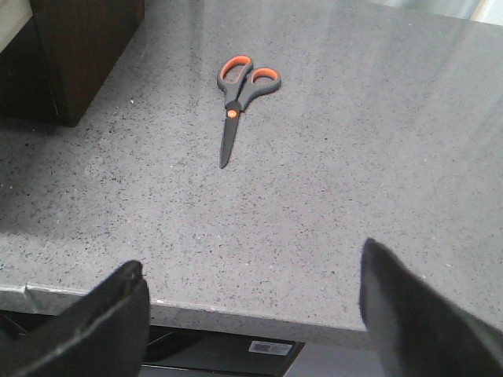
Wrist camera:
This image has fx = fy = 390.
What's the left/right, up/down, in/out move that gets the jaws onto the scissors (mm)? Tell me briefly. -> You'd move 17mm to the left, 7mm up and 378mm forward.
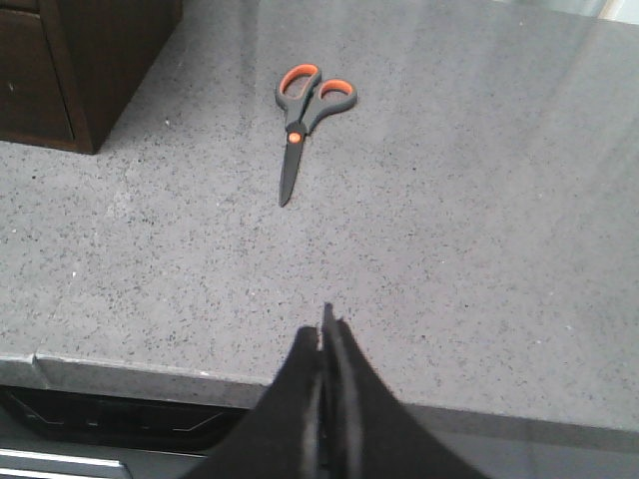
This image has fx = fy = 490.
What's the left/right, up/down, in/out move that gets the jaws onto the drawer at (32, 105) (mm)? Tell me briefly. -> You'd move 210mm to the left, 28mm up and 267mm forward.
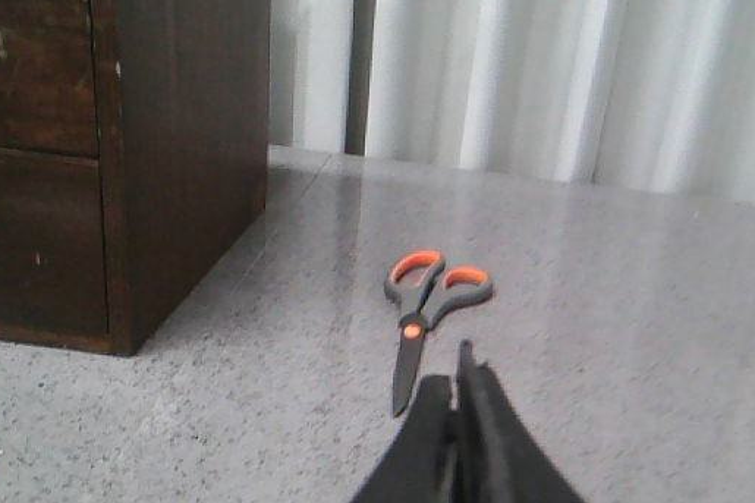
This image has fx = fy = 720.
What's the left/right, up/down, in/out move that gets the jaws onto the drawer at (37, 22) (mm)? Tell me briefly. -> You'd move 197mm to the left, 42mm up and 253mm forward.
